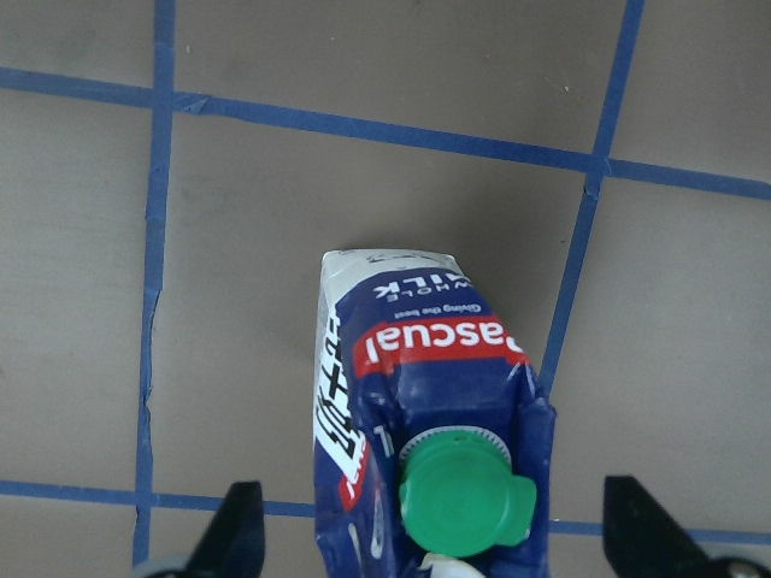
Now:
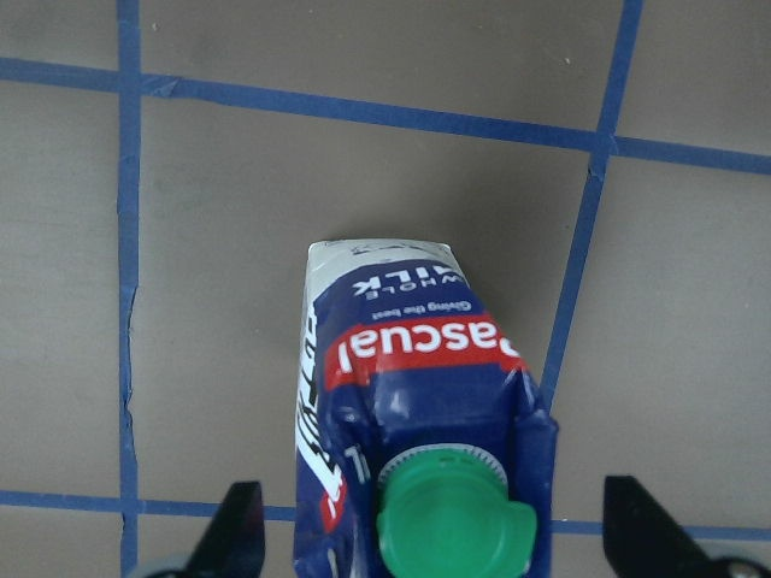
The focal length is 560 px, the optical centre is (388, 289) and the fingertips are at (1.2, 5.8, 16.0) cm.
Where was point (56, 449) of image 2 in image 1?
[76, 443]
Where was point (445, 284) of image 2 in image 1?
[457, 289]
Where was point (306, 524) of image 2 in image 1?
[326, 504]
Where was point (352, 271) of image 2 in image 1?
[371, 277]
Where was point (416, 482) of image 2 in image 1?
[434, 457]
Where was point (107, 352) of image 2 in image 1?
[130, 350]
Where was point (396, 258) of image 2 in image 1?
[411, 266]
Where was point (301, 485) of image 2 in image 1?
[320, 471]
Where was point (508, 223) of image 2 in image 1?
[509, 237]
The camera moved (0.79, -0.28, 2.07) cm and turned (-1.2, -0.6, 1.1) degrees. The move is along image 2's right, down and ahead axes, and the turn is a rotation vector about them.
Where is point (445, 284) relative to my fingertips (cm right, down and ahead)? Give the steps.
Same point in image 1: (457, 289)
Lens distortion: small
With the camera's turn undone = (457, 289) rotated by (1.2, 0.6, -1.1) degrees = (463, 276)
Disparity in x = 463 − 445 = 18 px
Pixels from centre = 463 − 388 = 75 px
Depth = (focal length × move right − pixels from centre × move ahead) ÷ disparity = (560 × 0.79 − 75 × 2.07) ÷ 18 = (442.4 − 155.25) ÷ 18 = 287.15 ÷ 18 = 16.0 cm
Right of the camera = (x − centre x) × depth ÷ focal length = (445 − 388) × 16.0 ÷ 560 = 1.6 cm
Down from the camera = (y − centre y) × depth ÷ focal length = (284 − 289) × 16.0 ÷ 560 = -0.1 cm
Offset = (right, down, depth) − fingertips = (1.6, -0.1, 16.0) − (1.2, 5.8, 16.0) = (0.4, -5.9, 0.0) cm
Between the fingers? no
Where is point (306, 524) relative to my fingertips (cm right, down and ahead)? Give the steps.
Same point in image 1: (326, 504)
Lens distortion: small
With the camera's turn undone = (326, 504) rotated by (1.2, 0.6, -1.1) degrees = (336, 492)
Disparity in y = 492 − 524 = -32 px
Pixels from centre = 492 − 289 = 203 px
Depth = (focal length × move down − pixels from centre × move ahead) ÷ disparity = (560 × (-0.28) − 203 × 2.07) ÷ (-32) = (-156.8 − 420.21) ÷ (-32) = -577.01 ÷ (-32) = 18.0 cm
Right of the camera = (x − centre x) × depth ÷ focal length = (306 − 388) × 18.0 ÷ 560 = -2.6 cm
Down from the camera = (y − centre y) × depth ÷ focal length = (524 − 289) × 18.0 ÷ 560 = 7.6 cm
Offset = (right, down, depth) − fingertips = (-2.6, 7.6, 18.0) − (1.2, 5.8, 16.0) = (-3.8, 1.8, 2.0) cm
Between the fingers? no
